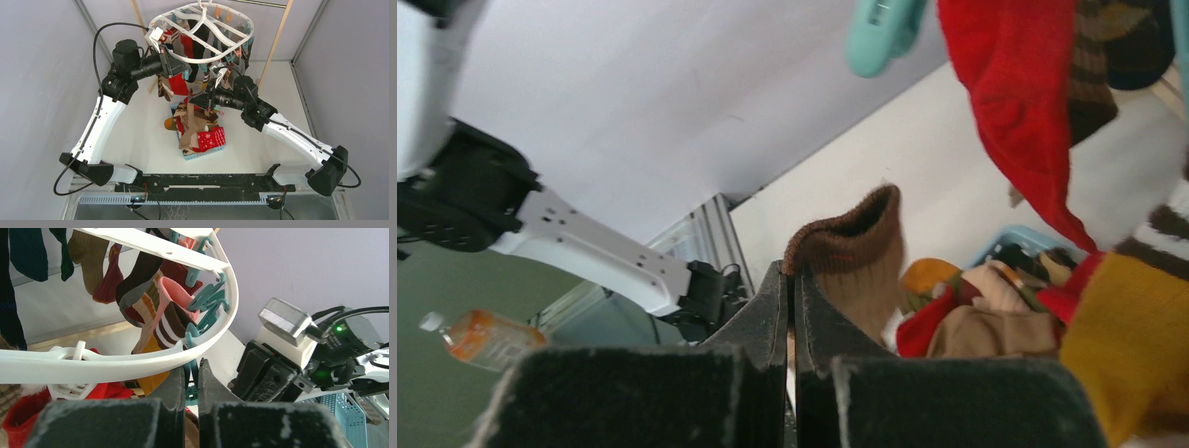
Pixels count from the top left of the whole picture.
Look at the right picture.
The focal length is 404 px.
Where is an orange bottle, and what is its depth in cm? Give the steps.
Pixel: (477, 338)
Edges: (472, 365), (491, 312)
Span in pixels = √((491 − 472)² + (365 − 312)²) = 56 px
Physical span ≈ 9.4 cm
Depth = focal length × physical span / span in pixels = 404 × 9.4 / 56 = 67.8 cm
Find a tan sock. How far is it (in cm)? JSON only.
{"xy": [855, 252], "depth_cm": 15.0}
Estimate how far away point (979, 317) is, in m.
0.334
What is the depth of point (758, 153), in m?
0.788
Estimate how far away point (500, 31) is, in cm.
53.4
